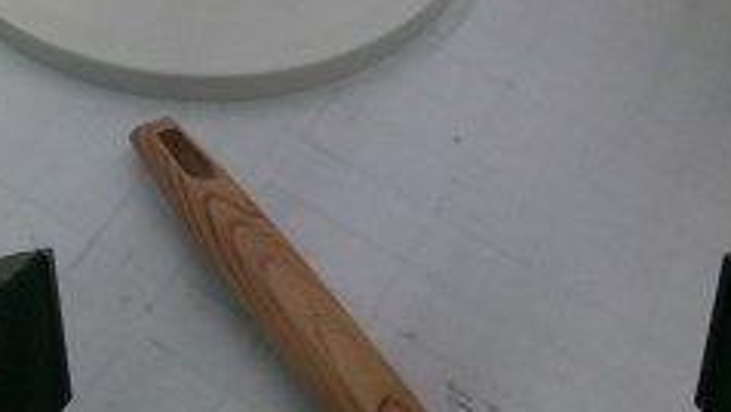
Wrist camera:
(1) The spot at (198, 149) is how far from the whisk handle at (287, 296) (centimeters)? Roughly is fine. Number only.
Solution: 5
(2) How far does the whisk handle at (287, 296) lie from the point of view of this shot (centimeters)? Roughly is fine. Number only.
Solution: 17
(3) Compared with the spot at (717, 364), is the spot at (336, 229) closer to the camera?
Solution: no
